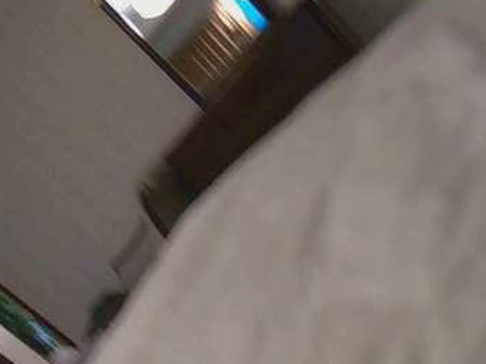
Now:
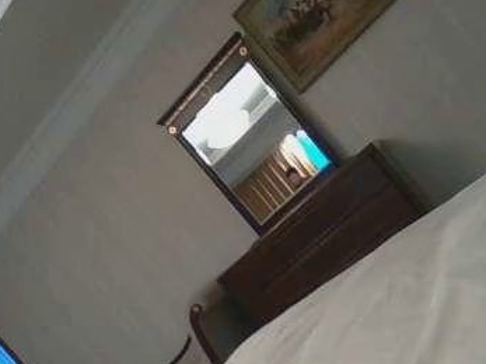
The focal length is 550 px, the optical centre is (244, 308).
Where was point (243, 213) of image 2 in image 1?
[183, 87]
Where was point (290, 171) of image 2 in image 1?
[230, 34]
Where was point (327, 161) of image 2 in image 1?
[263, 19]
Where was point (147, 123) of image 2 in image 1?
out of view
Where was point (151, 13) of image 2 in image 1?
out of view
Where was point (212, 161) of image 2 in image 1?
[144, 31]
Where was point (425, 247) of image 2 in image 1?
[345, 91]
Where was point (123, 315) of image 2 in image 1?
[73, 206]
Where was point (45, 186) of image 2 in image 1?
out of view
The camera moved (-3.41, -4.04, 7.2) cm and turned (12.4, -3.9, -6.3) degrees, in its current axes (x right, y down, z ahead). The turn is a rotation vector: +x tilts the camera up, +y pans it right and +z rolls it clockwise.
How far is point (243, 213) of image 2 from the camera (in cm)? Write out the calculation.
Match in image 1: (183, 87)
Lens distortion: small
With the camera's turn undone = (183, 87) rotated by (-12.4, 3.9, 6.3) degrees = (240, 214)
Shift in x = 240 - 243 = -3 px, too small to triangulate
Estimated depth ≈ 348.3 cm
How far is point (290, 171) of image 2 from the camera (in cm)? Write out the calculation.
Match in image 1: (230, 34)
Lens distortion: small
With the camera's turn undone = (230, 34) rotated by (-12.4, 3.9, 6.3) degrees = (289, 172)
Shift in x = 289 - 290 = -1 px, too small to triangulate
Estimated depth ≈ 333.4 cm
